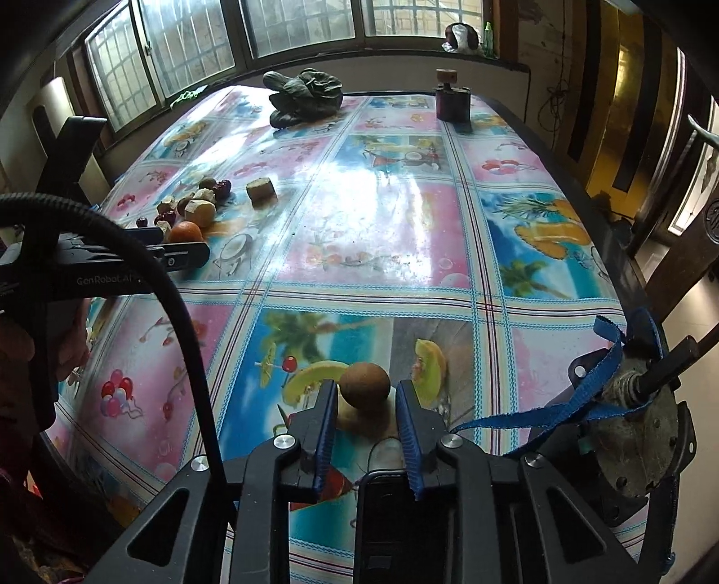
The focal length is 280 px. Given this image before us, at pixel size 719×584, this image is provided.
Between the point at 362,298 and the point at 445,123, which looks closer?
the point at 362,298

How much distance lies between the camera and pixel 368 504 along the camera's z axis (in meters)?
0.097

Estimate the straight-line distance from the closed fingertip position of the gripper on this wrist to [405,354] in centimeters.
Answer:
3.1

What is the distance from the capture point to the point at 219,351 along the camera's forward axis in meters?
0.155

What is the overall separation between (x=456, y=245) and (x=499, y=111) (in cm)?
43.6

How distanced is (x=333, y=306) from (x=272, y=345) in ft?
0.138

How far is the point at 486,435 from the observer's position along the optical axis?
114mm

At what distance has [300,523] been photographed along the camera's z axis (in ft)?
0.325

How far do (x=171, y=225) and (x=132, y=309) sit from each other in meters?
0.122

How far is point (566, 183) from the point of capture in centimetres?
21.1

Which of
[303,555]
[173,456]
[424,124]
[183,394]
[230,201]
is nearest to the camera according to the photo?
[303,555]

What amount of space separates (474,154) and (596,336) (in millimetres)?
246

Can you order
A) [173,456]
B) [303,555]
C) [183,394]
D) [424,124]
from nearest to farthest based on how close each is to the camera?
[303,555], [173,456], [183,394], [424,124]

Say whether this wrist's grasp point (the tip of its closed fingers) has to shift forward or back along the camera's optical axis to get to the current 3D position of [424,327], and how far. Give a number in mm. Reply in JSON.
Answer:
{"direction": "forward", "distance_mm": 20}

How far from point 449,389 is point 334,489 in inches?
2.85

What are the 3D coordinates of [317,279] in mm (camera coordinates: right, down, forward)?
(-29, -26, 177)

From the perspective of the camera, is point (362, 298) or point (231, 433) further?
point (362, 298)

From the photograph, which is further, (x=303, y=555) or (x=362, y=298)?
(x=362, y=298)

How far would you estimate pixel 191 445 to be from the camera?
122 mm

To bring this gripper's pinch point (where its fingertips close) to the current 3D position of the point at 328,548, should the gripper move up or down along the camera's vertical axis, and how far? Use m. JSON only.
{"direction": "down", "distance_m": 0.065}

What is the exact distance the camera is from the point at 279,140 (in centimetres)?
35.2

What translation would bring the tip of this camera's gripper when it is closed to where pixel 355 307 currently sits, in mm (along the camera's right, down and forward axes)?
(-5, -44, 33)

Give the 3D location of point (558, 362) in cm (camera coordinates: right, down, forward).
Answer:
(11.0, 2.4, 12.6)

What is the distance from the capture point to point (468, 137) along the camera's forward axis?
29.8 cm

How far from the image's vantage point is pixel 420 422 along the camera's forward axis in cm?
8.9

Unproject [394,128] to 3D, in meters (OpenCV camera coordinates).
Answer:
(0.048, -0.277, 0.331)
